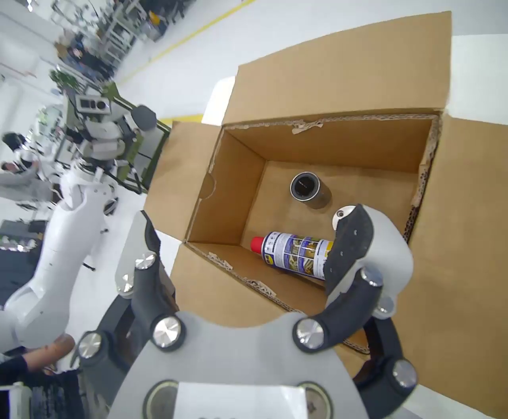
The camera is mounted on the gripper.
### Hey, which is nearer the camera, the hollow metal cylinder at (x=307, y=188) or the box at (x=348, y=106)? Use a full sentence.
Weighing the hollow metal cylinder at (x=307, y=188) against the box at (x=348, y=106) for camera distance, the nearer is the box.

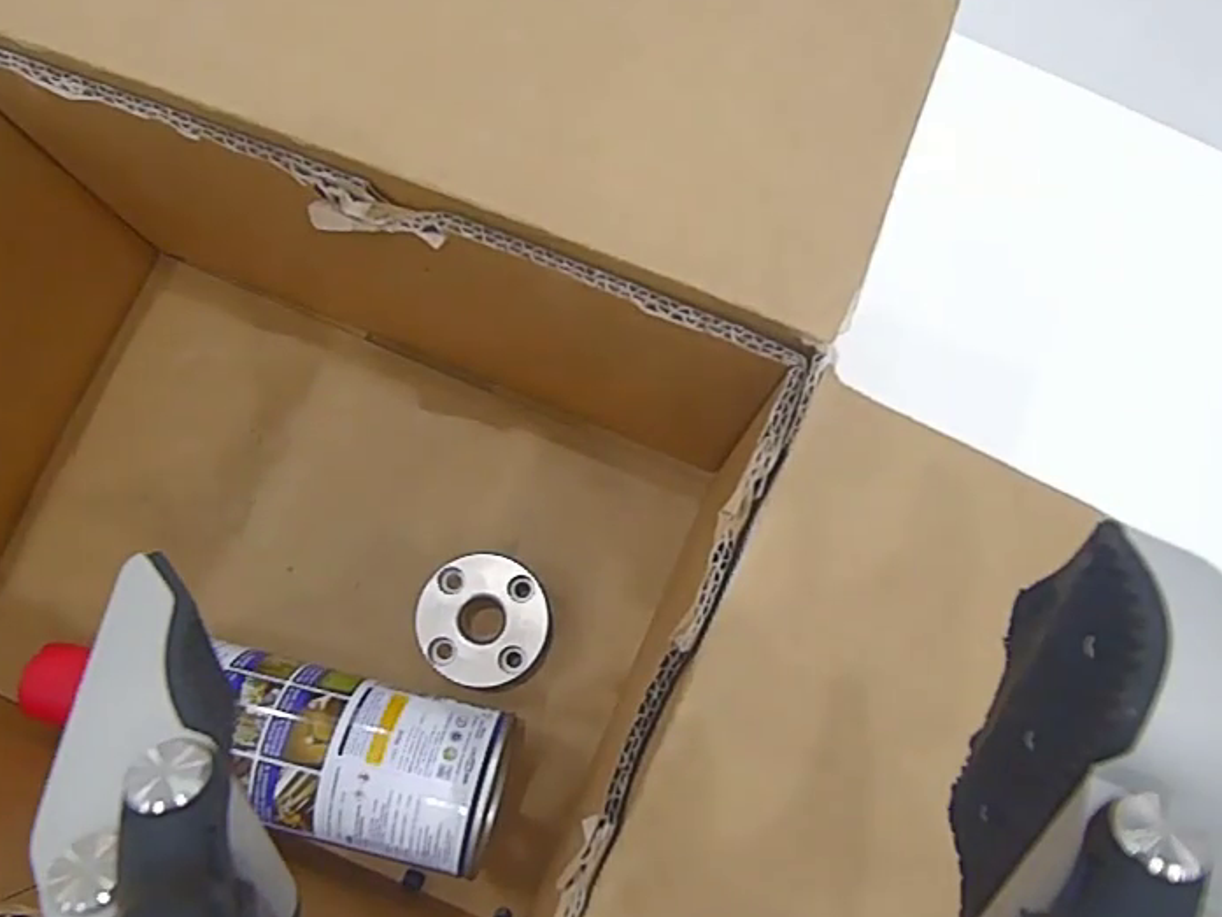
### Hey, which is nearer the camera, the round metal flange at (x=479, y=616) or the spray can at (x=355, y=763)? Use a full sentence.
Weighing the round metal flange at (x=479, y=616) against the spray can at (x=355, y=763) for camera distance, the nearer is the spray can.

